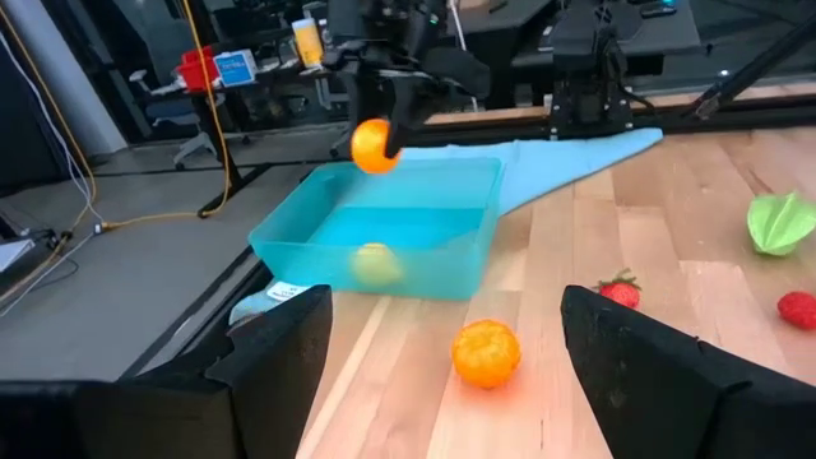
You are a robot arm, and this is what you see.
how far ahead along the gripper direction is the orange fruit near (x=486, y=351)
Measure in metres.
0.154 m
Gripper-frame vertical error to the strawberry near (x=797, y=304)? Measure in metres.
down by 0.096 m
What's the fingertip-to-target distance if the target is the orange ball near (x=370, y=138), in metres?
0.315 m
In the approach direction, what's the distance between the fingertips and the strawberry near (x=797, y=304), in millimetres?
170 mm
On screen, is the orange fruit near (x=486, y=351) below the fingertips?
yes
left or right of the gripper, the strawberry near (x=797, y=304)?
right
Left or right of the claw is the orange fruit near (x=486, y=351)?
right
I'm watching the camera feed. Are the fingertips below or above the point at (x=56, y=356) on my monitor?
above
